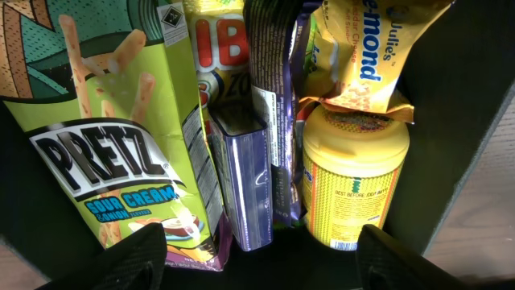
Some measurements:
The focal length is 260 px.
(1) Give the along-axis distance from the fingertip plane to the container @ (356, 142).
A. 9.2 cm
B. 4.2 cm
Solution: B
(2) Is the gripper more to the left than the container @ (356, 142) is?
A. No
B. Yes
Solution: B
